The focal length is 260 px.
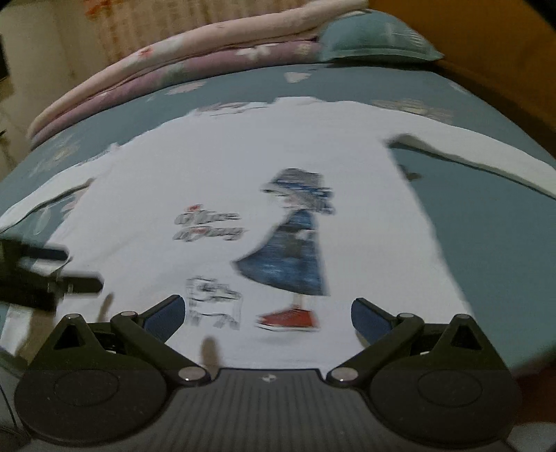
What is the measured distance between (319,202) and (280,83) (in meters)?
0.470

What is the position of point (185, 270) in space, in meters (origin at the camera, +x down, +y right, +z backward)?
(0.026, -0.068, -0.197)

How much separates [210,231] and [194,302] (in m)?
0.070

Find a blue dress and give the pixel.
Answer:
(295, 240)

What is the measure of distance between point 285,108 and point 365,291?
354 millimetres

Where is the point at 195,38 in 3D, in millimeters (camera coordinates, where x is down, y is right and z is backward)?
(-721, -275, -696)

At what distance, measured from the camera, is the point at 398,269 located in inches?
6.67

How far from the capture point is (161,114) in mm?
532

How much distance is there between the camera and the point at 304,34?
27.88 inches

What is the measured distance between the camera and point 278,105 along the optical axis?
422 millimetres

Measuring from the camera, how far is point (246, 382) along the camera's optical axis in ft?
0.169

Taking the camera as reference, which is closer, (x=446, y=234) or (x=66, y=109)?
(x=446, y=234)

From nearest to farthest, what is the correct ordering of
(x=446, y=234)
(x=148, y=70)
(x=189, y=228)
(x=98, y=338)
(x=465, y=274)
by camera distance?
(x=98, y=338) < (x=465, y=274) < (x=446, y=234) < (x=189, y=228) < (x=148, y=70)

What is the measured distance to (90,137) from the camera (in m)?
0.569

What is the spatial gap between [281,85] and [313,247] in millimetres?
497

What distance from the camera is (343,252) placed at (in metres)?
0.188

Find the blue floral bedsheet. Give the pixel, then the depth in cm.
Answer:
[486, 222], 17.9 cm

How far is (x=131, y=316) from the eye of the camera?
83mm

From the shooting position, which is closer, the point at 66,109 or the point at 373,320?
the point at 373,320
